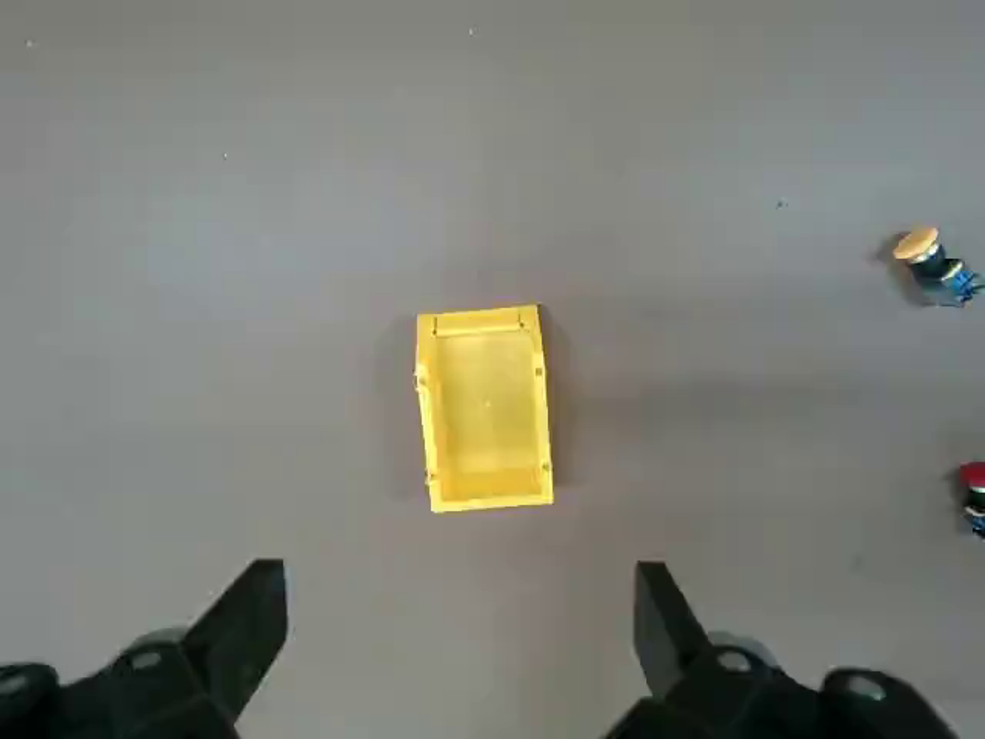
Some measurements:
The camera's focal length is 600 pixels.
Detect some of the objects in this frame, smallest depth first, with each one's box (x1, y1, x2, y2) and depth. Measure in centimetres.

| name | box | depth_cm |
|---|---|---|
| small bottle with orange cap | [893, 228, 983, 306] | 56.5 |
| yellow plastic box | [416, 305, 553, 513] | 60.1 |

